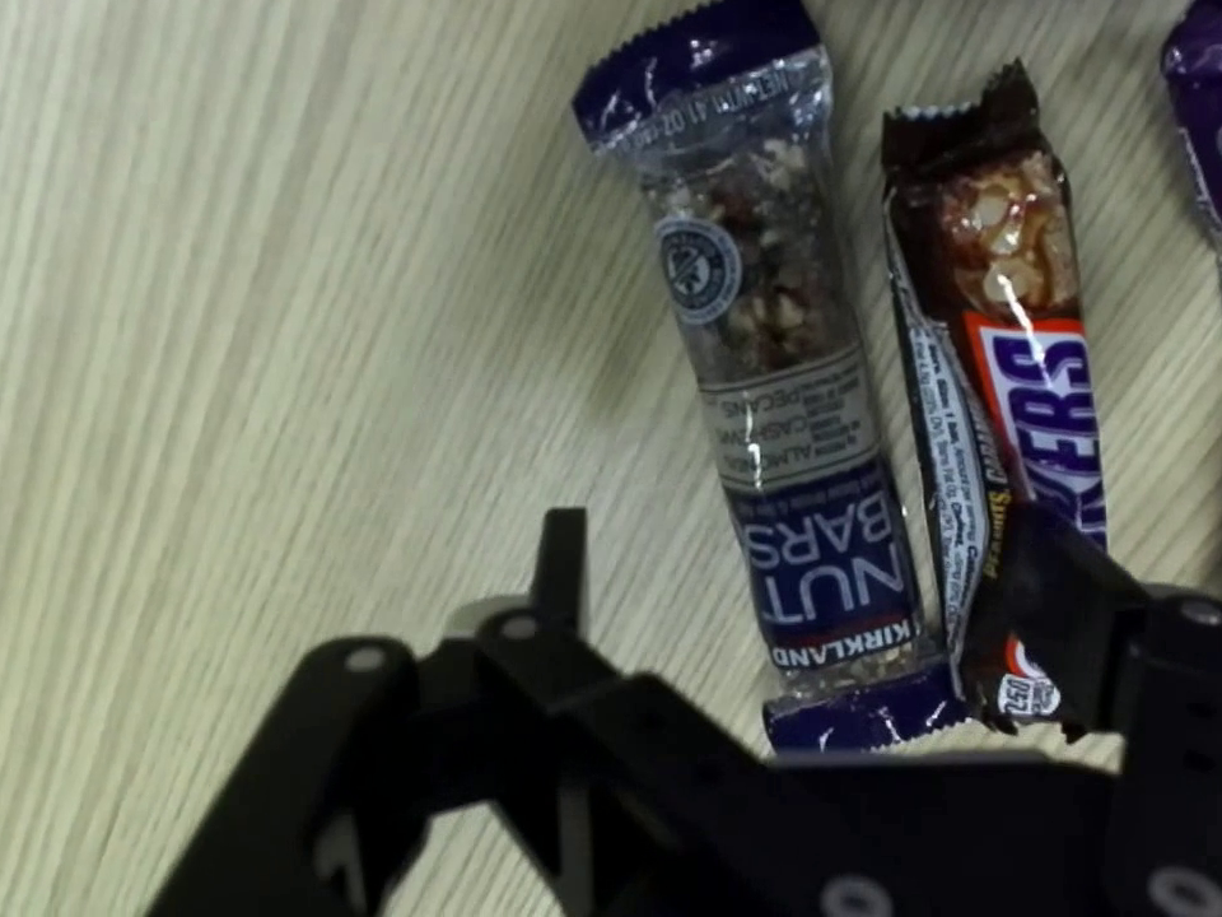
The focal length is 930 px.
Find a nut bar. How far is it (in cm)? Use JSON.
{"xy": [975, 201], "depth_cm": 16.1}
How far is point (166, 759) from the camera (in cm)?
24.1
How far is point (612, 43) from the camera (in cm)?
17.6
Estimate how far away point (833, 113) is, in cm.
17.9
